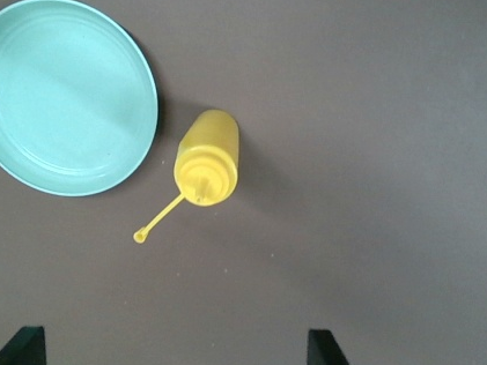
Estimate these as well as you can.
find the forward offset of the mint-green plate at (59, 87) from the fingertips along the tool axis
(in cm)
Approximately 31.3 centimeters.
Would moving the gripper 40 centimeters in its pointing direction leave it still before the yellow squeeze bottle? Yes or no?
No
what sideways move puts the gripper in line with the yellow squeeze bottle? (in cm)
Looks like 0.9 centimeters right.
What's the lateral misalignment of the mint-green plate relative to the jaws? (in cm)
14.1 centimeters left or so.
